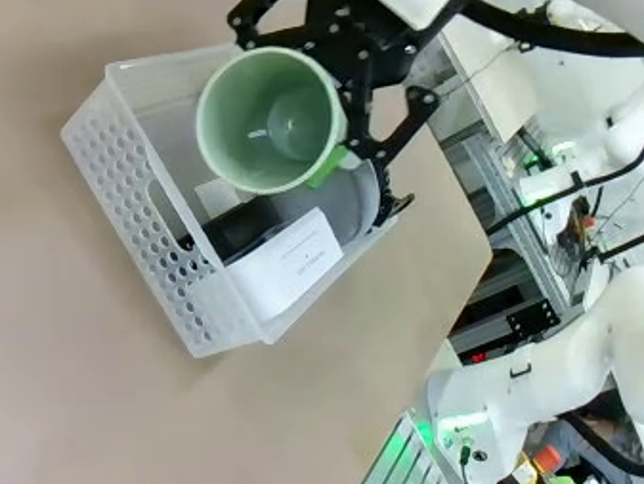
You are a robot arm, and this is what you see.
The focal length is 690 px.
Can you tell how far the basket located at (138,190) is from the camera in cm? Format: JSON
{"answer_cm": 45.3}
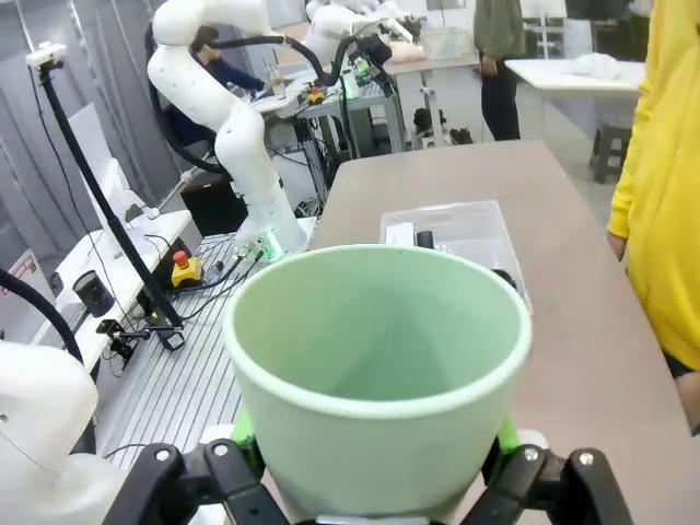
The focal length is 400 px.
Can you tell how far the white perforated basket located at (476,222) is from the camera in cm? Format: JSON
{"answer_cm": 69.8}
